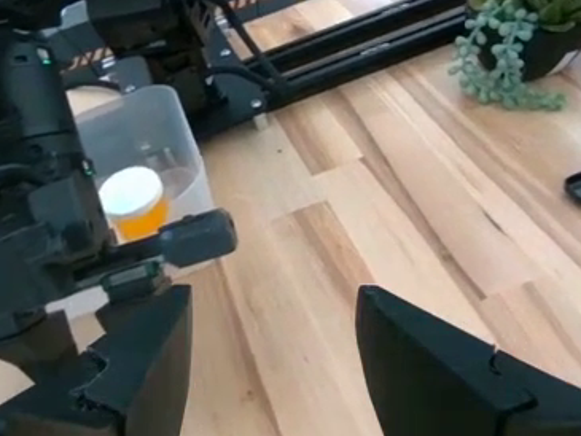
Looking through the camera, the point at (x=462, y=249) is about 36 cm away.
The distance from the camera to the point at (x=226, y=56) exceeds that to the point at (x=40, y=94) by 30 cm.
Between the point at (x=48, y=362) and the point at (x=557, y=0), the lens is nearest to the point at (x=48, y=362).
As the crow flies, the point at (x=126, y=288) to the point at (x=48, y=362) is 6 cm.
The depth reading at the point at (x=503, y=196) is 38 cm.
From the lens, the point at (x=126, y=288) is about 24 cm away.
